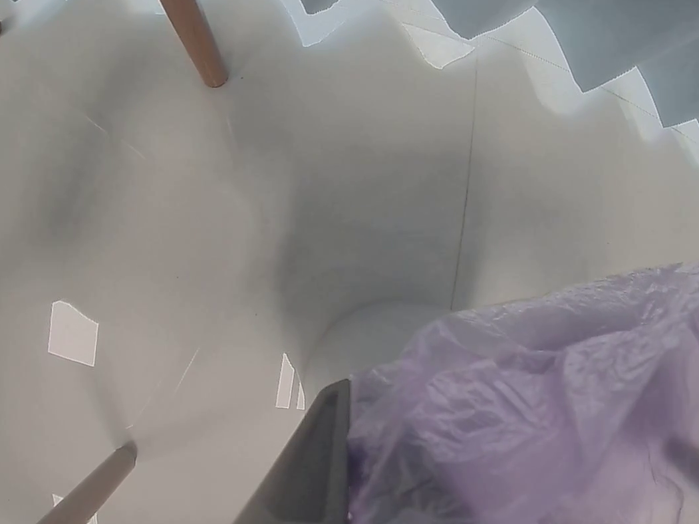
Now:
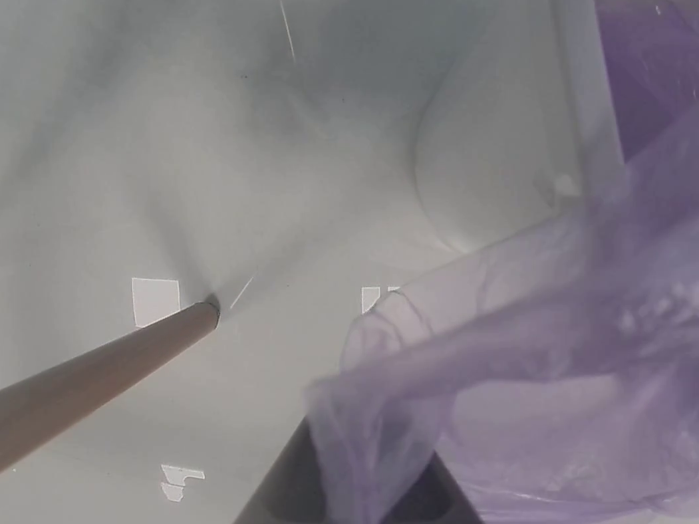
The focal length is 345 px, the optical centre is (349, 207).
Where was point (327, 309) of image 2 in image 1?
[225, 468]
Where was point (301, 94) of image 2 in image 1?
[224, 303]
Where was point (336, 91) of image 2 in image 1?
[253, 306]
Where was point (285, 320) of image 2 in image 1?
[191, 471]
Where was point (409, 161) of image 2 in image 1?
[305, 371]
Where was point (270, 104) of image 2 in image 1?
[196, 306]
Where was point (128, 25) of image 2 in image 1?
[81, 190]
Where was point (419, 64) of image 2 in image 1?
[328, 291]
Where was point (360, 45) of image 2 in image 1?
[280, 267]
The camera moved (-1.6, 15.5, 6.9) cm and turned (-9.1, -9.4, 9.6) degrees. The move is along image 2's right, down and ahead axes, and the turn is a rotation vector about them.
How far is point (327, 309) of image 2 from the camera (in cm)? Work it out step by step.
In image 1: (225, 468)
Lens distortion: too large to triangulate
Depth ≈ 29.1 cm
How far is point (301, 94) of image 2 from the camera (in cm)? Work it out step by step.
In image 1: (224, 303)
Lens distortion: too large to triangulate
Depth ≈ 28.8 cm
